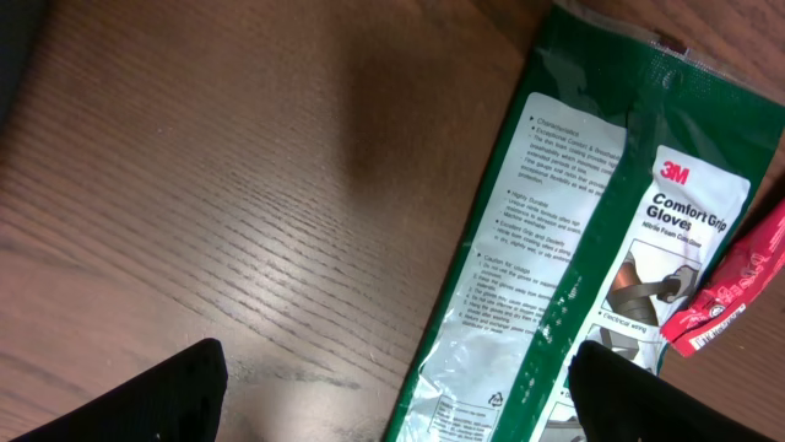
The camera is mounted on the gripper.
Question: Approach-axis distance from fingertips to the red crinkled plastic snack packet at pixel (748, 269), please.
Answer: That'd be 100 mm.

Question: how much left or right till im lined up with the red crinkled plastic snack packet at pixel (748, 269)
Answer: Something like 181 mm right.

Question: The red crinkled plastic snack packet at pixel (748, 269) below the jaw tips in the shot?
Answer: No.

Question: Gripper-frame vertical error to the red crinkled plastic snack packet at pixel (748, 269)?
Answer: Move 39 mm down.

